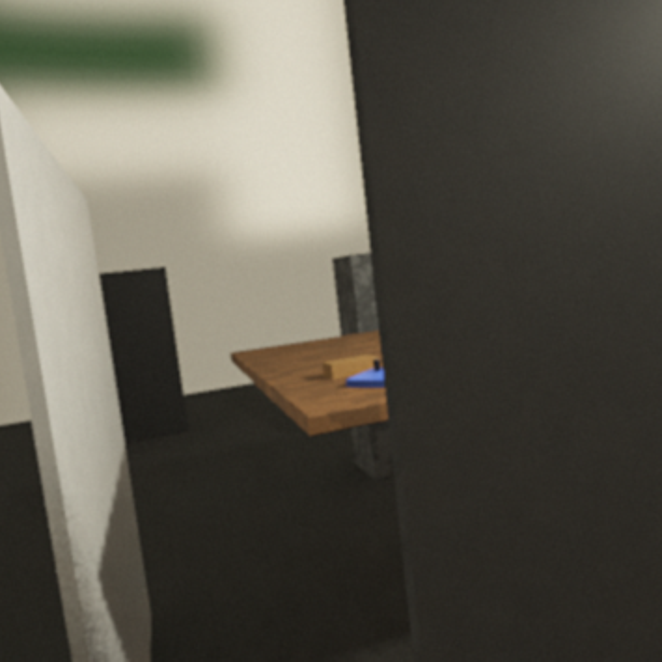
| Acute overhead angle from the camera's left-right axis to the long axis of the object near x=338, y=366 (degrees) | 23 degrees |
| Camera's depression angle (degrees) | 6 degrees |
